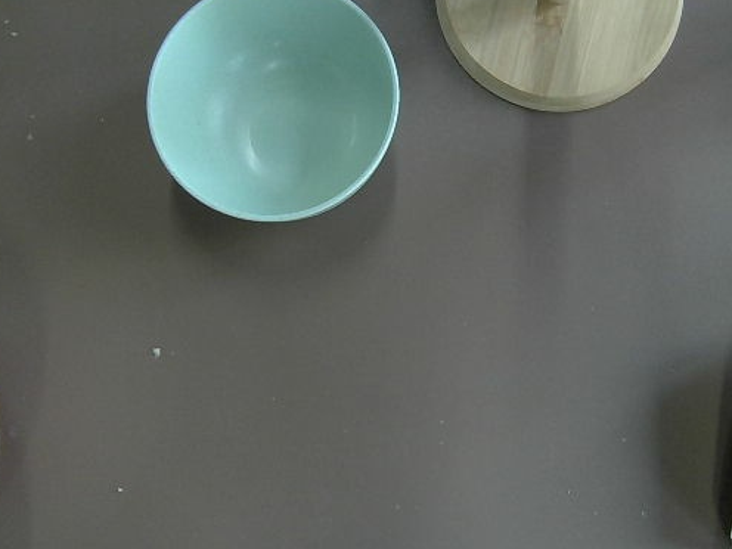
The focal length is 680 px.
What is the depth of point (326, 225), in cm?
41.4
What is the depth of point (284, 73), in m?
0.407
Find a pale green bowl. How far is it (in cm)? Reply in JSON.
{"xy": [273, 87], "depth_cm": 40.8}
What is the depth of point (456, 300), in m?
0.408
